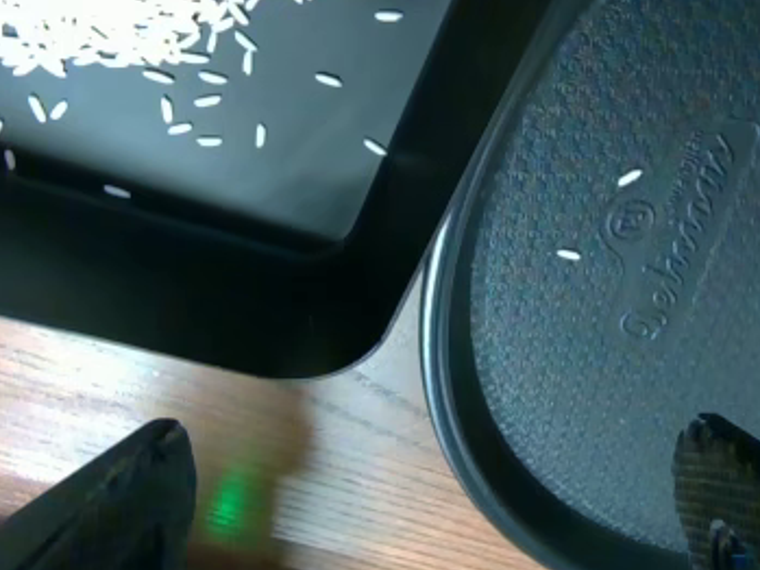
<question>Which way is the shallow black tray at 240,270 from the gripper, left or right? Answer in a sentence.</question>
<answer>For the shallow black tray at 240,270, it's left.</answer>
<question>remaining gripper advance to the shallow black tray at 240,270 in cm? Tell me briefly.</question>
<answer>Around 10.1 cm to go.</answer>
